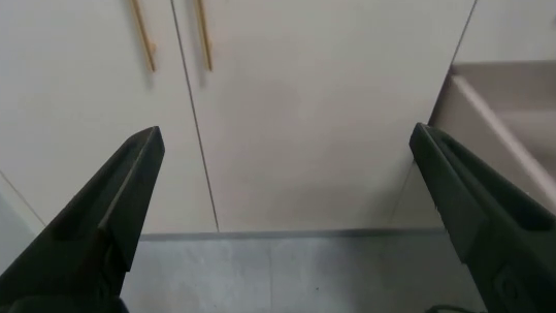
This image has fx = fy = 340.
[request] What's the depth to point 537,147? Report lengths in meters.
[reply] 0.635 m
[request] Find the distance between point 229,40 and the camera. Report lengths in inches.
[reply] 18.1 in
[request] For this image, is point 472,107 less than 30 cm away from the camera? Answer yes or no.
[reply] no
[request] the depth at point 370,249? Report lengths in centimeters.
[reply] 88.1 cm
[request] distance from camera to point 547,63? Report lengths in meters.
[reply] 0.523 m
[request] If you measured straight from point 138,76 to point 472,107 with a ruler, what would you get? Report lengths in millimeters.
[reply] 499 mm
